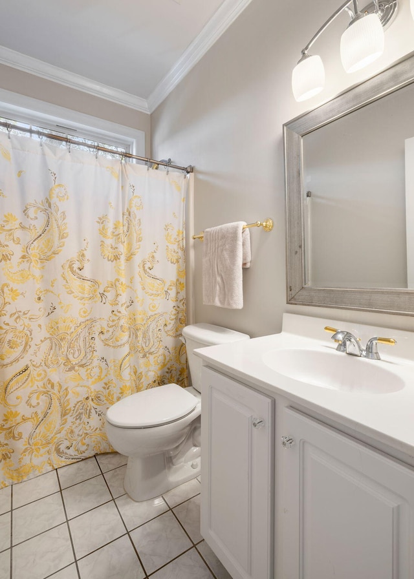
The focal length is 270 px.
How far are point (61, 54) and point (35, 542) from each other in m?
2.72

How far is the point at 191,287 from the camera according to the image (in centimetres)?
195

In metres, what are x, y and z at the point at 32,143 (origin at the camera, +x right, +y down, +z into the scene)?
(-0.90, -0.76, 1.41)

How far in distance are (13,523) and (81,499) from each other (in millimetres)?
269

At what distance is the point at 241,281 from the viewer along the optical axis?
1365 mm

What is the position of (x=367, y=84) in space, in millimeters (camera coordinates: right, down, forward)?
(544, -695, 928)

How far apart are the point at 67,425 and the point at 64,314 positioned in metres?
0.64

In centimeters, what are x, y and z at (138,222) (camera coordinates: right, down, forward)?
(-43, -42, 173)

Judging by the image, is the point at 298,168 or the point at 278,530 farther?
the point at 298,168

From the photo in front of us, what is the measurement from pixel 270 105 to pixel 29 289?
1.51 metres

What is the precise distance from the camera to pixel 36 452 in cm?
148

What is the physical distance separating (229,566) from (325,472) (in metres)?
0.60

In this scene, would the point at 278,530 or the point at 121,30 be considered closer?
the point at 278,530

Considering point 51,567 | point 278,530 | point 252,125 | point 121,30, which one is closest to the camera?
point 278,530

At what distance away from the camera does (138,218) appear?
1.73 meters

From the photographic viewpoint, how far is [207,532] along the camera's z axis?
963 millimetres

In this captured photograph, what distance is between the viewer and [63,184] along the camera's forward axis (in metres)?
1.50

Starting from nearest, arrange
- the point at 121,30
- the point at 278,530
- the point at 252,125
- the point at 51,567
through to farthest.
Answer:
the point at 278,530 < the point at 51,567 < the point at 252,125 < the point at 121,30

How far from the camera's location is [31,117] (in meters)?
1.98

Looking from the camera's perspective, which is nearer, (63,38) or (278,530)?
(278,530)

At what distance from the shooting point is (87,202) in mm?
1568

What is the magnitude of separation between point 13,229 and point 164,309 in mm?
945

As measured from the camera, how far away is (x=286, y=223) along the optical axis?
1.21m
